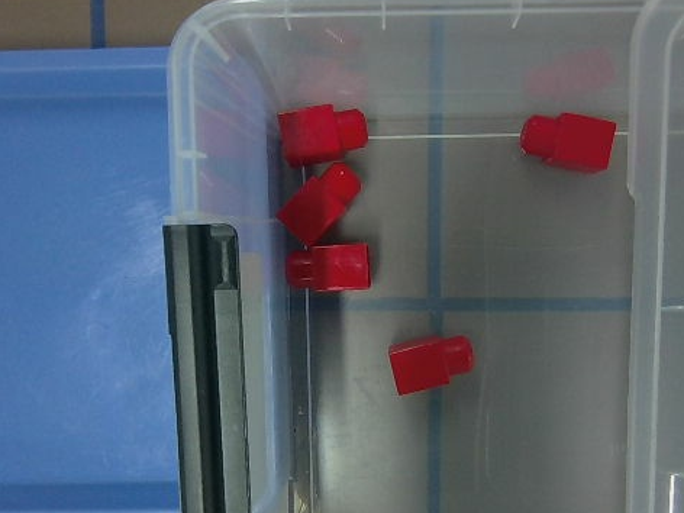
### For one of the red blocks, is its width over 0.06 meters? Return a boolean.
False

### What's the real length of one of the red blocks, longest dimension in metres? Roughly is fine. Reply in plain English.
I'd guess 0.06 meters.

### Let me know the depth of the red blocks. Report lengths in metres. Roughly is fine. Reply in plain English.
Looks like 0.45 meters.

